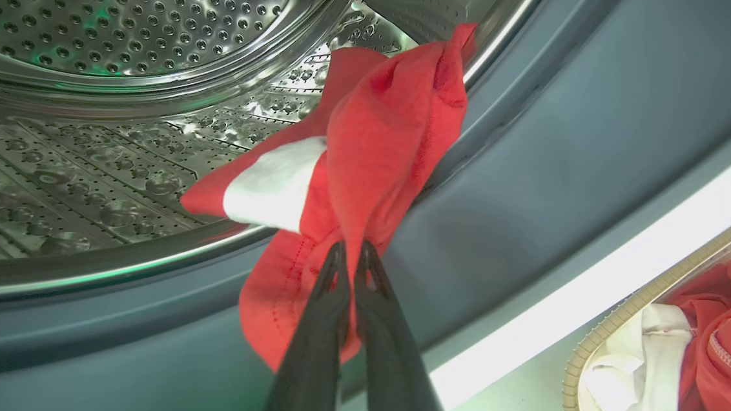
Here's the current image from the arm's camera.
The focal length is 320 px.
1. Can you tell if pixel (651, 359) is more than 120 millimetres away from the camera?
Yes
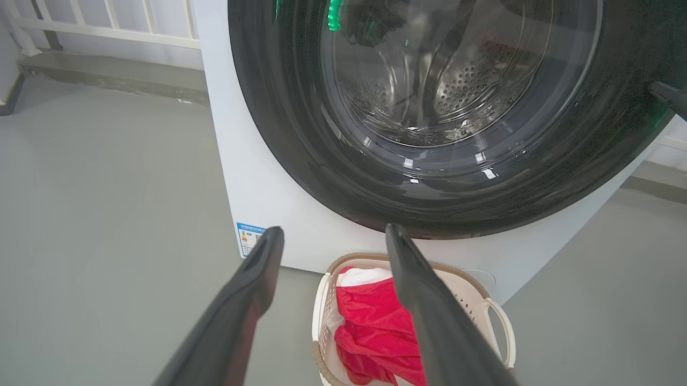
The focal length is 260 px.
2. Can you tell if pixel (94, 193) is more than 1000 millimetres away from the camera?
No
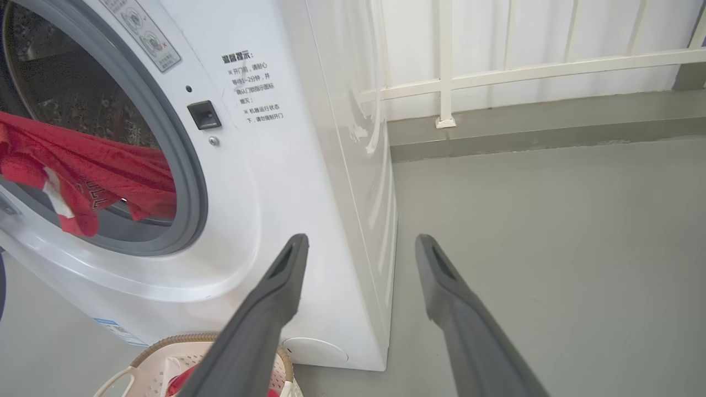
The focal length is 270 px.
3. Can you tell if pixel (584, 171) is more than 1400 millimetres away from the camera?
No
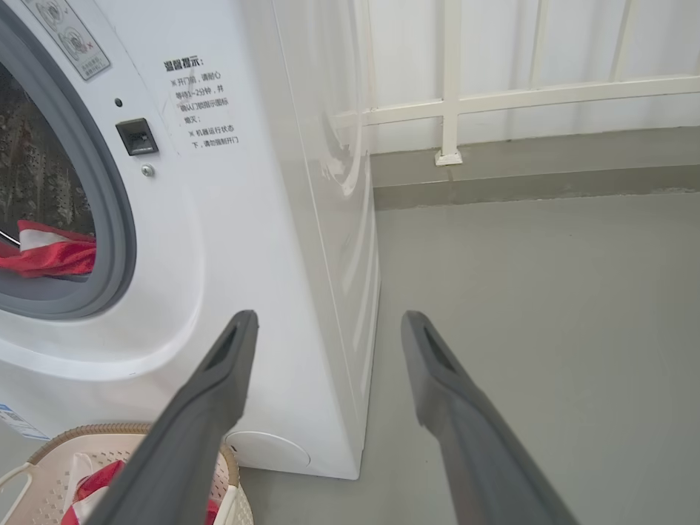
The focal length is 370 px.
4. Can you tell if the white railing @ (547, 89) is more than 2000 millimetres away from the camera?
No
